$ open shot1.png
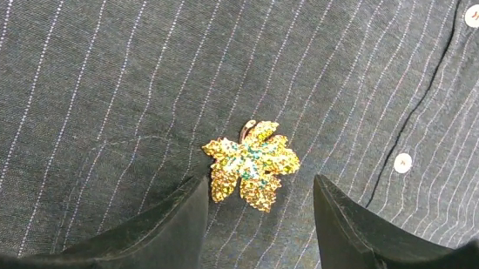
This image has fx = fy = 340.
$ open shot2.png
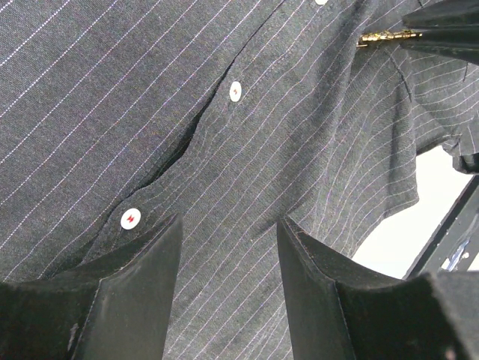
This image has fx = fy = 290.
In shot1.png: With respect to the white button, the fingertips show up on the left side of the frame.
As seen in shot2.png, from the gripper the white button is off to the left.
